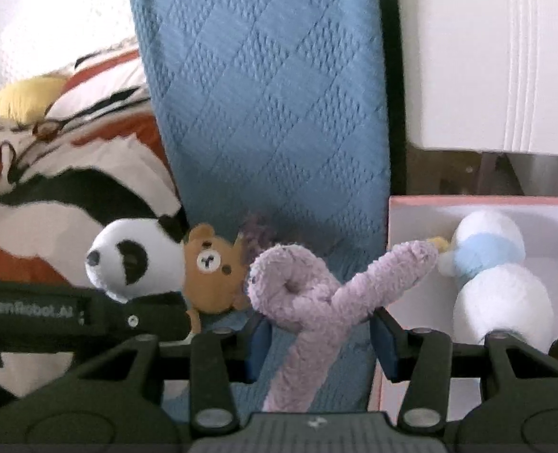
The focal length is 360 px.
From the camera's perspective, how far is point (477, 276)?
1.094 ft

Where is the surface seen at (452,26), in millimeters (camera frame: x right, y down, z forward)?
(182, -225, 310)

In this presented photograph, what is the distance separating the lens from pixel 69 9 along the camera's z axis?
965 mm

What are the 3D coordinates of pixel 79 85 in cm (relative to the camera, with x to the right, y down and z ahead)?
(-65.4, -45.7, 94.7)

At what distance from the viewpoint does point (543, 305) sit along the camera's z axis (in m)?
0.271

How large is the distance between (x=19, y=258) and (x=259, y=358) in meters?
0.484

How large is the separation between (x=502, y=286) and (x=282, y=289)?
0.285 metres

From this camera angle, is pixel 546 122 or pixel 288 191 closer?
pixel 546 122

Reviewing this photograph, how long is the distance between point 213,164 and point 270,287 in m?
0.448

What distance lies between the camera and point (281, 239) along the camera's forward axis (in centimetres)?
58.0

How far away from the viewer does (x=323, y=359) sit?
11.2 centimetres

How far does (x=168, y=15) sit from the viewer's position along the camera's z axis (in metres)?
0.408

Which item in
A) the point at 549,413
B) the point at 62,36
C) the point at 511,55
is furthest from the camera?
the point at 62,36

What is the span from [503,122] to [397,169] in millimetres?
153

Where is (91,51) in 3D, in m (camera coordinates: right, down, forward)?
(-0.712, -0.652, 1.064)

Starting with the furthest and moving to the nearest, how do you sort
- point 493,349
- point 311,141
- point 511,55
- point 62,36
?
1. point 62,36
2. point 311,141
3. point 511,55
4. point 493,349

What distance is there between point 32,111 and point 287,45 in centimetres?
118.0

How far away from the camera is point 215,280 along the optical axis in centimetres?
46.8

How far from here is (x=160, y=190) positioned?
57.7cm

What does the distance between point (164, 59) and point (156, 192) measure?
0.723 ft

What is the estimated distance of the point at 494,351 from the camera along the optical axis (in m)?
0.074

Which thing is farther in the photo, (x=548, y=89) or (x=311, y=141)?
(x=311, y=141)

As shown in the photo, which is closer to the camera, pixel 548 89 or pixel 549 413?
pixel 549 413
